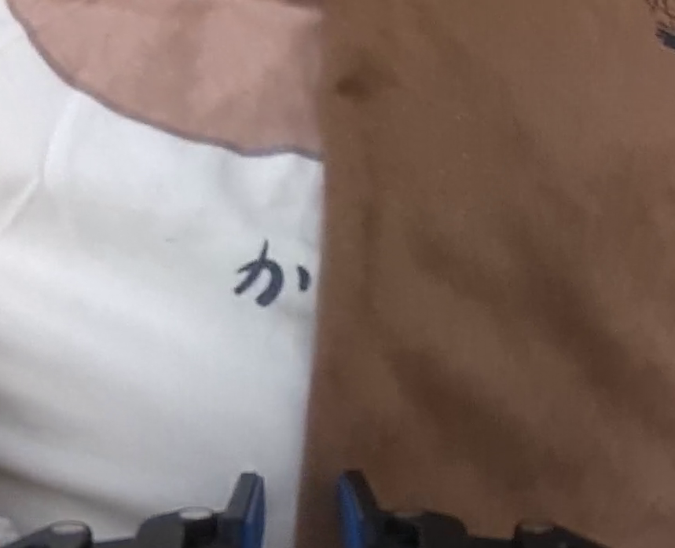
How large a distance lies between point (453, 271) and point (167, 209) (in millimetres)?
81

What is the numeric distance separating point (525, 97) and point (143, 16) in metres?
0.125

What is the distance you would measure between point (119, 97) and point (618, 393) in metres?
0.183

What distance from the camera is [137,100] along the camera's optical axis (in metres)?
0.155

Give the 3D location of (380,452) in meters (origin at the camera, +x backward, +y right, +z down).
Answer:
(-0.152, 0.012, 0.048)

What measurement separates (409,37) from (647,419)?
6.02 inches

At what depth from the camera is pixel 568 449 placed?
0.559 feet

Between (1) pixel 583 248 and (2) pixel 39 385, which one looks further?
(1) pixel 583 248

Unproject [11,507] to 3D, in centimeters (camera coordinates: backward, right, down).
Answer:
(-12.6, -8.6, 6.0)

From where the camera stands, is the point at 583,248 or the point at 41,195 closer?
the point at 41,195

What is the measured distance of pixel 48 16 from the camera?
0.489 ft

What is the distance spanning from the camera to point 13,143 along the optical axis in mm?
140

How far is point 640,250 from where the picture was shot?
7.27 inches

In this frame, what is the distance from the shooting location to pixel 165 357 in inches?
5.48

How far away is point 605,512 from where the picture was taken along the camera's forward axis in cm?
17.0

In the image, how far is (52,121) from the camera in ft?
0.474

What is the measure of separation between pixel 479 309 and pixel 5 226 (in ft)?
0.445

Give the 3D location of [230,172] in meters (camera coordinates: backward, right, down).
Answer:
(-0.156, -0.029, -0.028)

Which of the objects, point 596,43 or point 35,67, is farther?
point 596,43

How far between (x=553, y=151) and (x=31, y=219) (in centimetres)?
16.0

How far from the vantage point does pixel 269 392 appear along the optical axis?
0.145 meters
